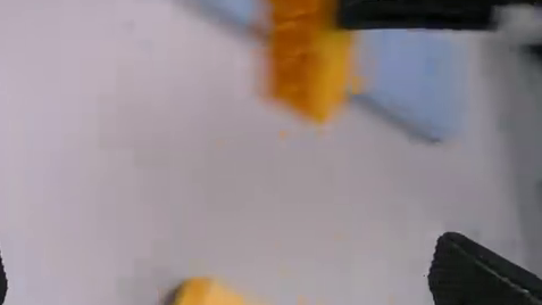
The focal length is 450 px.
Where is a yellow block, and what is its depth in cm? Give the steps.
Position in the image: (311, 74)
Edge pixels: (268, 34), (352, 32)
Span in the image = √((352 - 268)² + (34 - 32)²) = 84 px
True span ≈ 2.9 cm
Depth = focal length × true span / span in the image = 450 × 2.9 / 84 = 15.5 cm
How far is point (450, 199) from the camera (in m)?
0.455
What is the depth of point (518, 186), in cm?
51.5
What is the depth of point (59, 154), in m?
0.327
